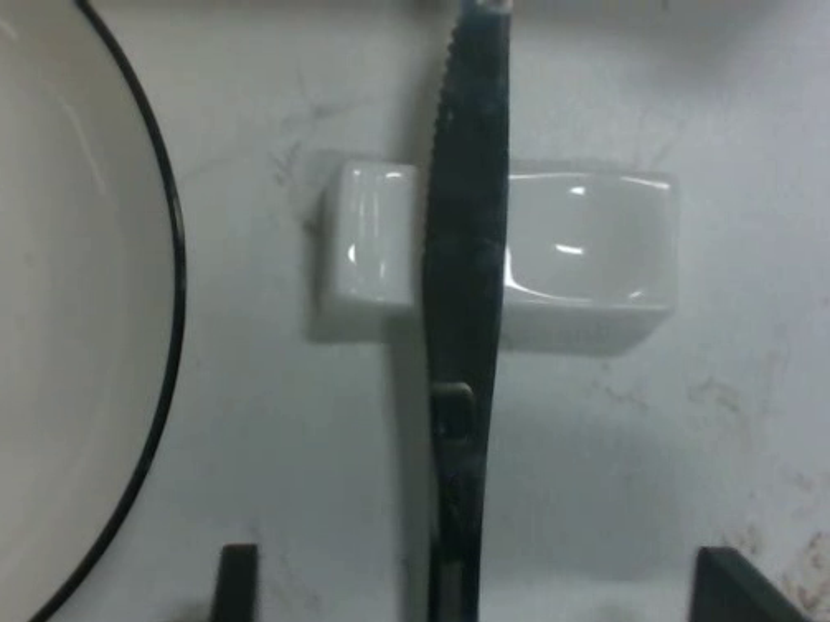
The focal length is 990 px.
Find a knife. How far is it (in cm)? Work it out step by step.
Location: (464, 243)
Endpoints: (428, 365), (495, 369)
Span in pixels = √((495 − 428)² + (369 − 365)²) = 67 px
True span ≈ 1.3 cm
Distance from the camera = focal length × true span ÷ span in pixels = 990 × 1.3 ÷ 67 = 19.2 cm
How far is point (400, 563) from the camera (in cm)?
20.5
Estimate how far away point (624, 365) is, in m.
0.211
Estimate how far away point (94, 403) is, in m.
0.202
